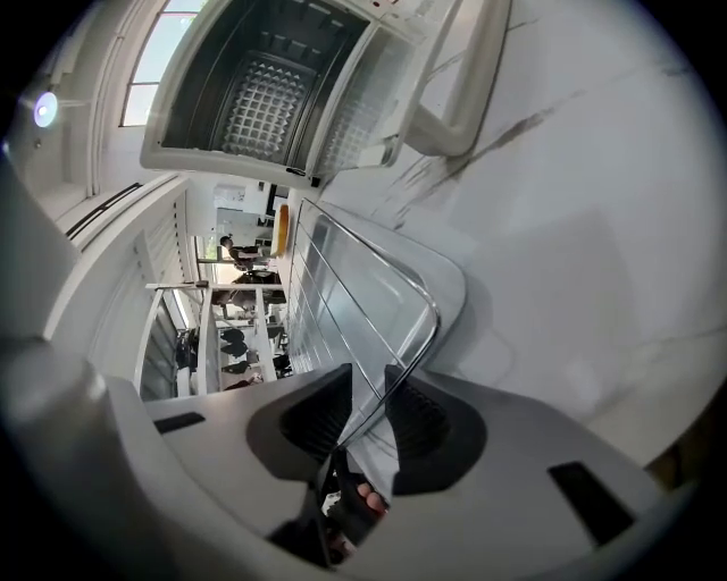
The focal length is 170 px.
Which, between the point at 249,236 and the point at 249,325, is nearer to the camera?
the point at 249,325

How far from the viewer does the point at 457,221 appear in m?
0.092

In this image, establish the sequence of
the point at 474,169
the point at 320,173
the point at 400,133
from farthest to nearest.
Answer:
the point at 320,173 → the point at 474,169 → the point at 400,133

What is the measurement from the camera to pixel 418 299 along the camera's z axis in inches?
4.82

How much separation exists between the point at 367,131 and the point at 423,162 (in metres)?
0.113

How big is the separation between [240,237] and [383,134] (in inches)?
178.95

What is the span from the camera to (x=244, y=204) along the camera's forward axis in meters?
3.125

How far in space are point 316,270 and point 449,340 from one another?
209 mm

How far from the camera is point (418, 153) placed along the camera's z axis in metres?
0.111

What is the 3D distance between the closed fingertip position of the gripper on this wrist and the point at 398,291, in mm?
63

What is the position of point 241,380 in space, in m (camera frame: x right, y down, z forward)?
(-1.141, 0.881, 1.241)

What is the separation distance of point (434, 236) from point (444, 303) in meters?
0.043

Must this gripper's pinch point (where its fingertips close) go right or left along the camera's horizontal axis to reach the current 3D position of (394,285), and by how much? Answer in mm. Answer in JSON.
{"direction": "right", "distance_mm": 29}

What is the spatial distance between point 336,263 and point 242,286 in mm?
1544

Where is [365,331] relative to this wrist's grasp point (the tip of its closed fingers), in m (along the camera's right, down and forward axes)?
(0.006, -0.009, 0.049)

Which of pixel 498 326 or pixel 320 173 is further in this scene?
pixel 320 173

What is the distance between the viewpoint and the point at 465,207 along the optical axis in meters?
0.088

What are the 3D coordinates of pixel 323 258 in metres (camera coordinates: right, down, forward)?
(-0.059, -0.035, 0.226)

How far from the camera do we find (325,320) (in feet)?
0.716

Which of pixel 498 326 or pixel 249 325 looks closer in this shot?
pixel 498 326

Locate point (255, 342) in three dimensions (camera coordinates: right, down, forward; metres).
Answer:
(-1.157, 0.602, 1.551)

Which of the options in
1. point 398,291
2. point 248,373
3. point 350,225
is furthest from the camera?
point 248,373

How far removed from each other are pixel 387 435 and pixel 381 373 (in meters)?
0.068

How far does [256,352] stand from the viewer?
1.492 meters

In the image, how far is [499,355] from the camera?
0.238 ft

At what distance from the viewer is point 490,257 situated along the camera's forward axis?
0.078 metres

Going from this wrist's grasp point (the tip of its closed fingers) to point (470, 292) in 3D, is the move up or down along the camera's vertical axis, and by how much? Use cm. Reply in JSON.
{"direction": "up", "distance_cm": 4.9}
